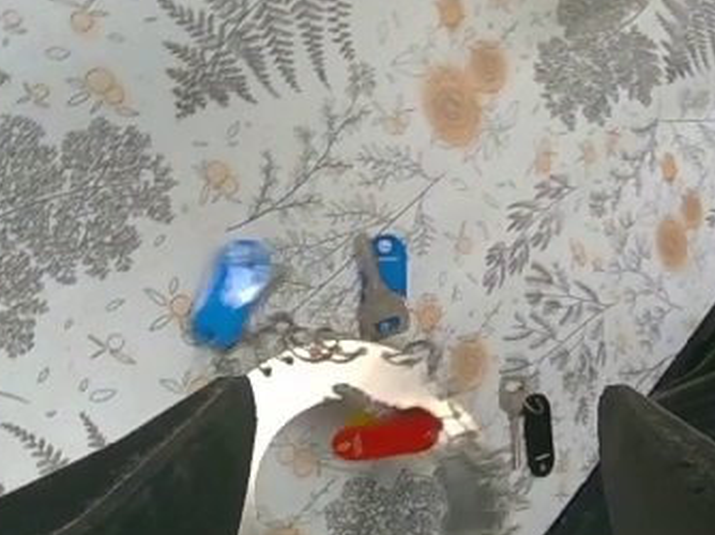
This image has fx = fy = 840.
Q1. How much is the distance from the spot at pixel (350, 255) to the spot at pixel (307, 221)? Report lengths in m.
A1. Approximately 0.029 m

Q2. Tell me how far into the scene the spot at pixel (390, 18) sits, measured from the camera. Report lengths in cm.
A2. Approximately 44.6 cm

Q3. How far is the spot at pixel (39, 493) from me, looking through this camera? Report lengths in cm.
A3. Approximately 9.3 cm

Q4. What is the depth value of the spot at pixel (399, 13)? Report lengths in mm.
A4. Approximately 450 mm

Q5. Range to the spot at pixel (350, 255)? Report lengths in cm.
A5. Approximately 41.3 cm

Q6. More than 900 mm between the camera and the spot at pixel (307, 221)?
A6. No

